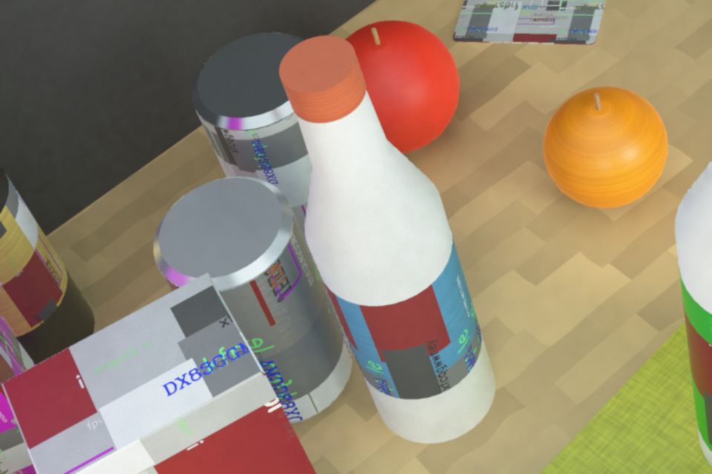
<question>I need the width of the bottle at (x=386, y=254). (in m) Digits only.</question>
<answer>0.058</answer>
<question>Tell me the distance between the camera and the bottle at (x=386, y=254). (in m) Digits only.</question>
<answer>0.608</answer>
